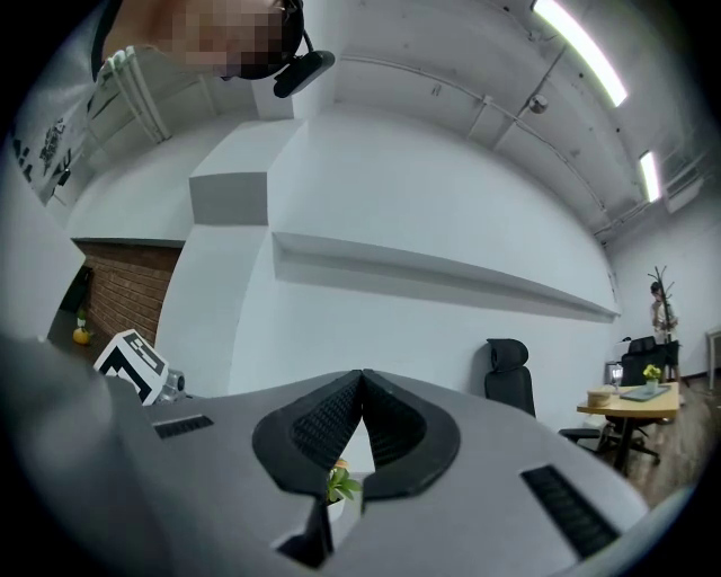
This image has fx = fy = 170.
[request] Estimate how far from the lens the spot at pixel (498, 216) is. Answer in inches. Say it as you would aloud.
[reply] Thirty-five inches
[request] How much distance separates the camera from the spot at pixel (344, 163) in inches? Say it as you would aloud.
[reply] Thirty-two inches
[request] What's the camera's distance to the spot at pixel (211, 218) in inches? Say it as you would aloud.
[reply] Twenty-two inches
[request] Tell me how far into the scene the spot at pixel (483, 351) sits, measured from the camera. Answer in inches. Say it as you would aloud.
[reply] Thirty inches
